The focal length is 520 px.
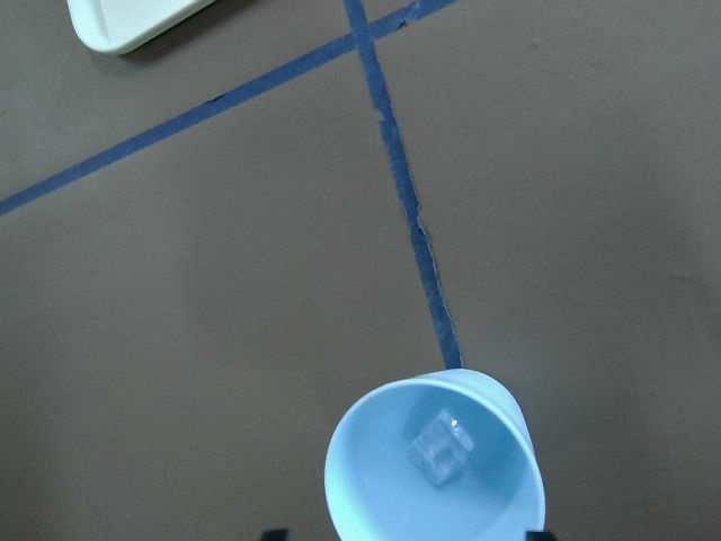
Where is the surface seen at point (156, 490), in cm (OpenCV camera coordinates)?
(-12.7, 13.7, 32.1)

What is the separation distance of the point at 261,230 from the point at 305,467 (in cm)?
13.4

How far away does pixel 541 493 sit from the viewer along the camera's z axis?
0.17 m

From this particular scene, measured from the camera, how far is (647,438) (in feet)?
0.75

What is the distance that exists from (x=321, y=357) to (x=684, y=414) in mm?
172

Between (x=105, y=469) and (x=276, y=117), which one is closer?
(x=276, y=117)

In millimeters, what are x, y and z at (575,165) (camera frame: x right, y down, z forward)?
(99, -48, 241)

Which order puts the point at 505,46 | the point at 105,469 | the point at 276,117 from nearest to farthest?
the point at 505,46, the point at 276,117, the point at 105,469

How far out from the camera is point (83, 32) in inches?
12.99

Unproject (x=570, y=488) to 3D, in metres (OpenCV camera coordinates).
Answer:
(0.096, 0.101, 0.240)

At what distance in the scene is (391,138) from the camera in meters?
0.27

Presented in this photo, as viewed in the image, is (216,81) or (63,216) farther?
(63,216)

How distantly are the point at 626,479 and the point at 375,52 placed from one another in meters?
0.24

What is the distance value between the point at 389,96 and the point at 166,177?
14.7cm

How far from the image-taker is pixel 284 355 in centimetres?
29.1

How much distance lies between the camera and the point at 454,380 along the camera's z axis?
19.2 centimetres

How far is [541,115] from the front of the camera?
246 mm

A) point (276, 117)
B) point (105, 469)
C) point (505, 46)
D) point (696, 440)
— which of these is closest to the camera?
point (696, 440)

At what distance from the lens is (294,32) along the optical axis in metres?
0.29

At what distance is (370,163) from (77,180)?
8.13 inches

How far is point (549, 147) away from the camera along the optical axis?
24.5 centimetres

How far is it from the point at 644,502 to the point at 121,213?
328 millimetres

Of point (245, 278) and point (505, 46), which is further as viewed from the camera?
point (245, 278)
